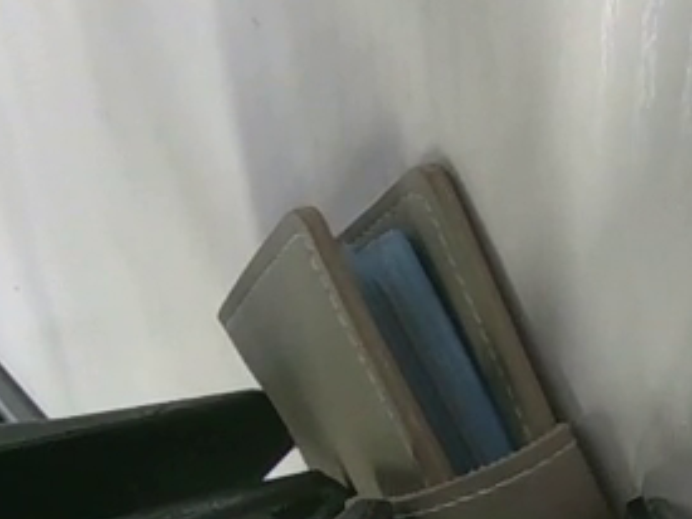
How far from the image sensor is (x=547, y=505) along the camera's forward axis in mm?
141

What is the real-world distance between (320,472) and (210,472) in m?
0.04

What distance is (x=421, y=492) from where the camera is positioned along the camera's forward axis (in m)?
0.14

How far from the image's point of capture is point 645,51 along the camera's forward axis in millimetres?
116

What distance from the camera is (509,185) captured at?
0.474ft

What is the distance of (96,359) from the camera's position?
0.37 meters

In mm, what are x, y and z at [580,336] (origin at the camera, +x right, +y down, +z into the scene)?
(32, 10, 143)

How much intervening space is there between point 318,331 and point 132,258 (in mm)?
139

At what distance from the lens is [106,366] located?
0.36m

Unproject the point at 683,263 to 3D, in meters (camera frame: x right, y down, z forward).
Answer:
(0.039, 0.000, 0.121)

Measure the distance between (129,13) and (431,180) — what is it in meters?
0.10

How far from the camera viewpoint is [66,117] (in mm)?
293

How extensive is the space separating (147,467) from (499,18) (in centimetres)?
11.7

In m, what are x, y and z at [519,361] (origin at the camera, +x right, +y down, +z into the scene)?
(0.025, 0.014, 0.150)

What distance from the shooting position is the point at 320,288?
0.15 meters

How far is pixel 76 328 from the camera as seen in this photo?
373 millimetres

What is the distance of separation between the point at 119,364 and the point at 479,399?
0.695ft

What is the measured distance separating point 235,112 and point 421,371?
0.239ft
